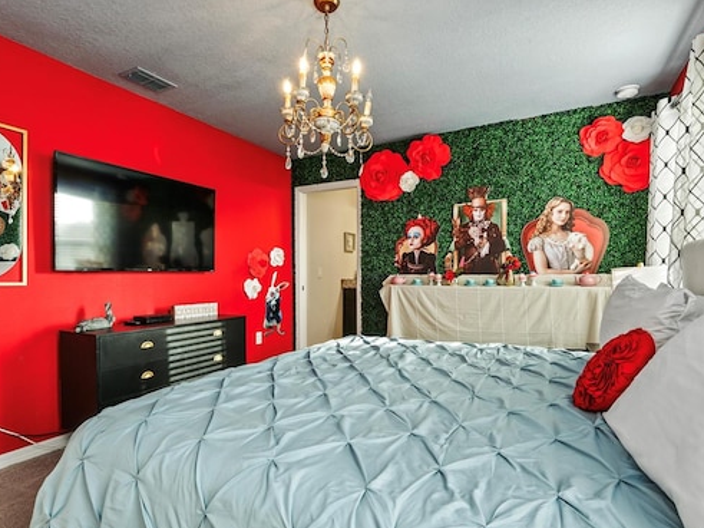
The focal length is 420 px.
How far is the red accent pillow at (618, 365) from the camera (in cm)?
119.7
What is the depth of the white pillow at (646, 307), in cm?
159.6
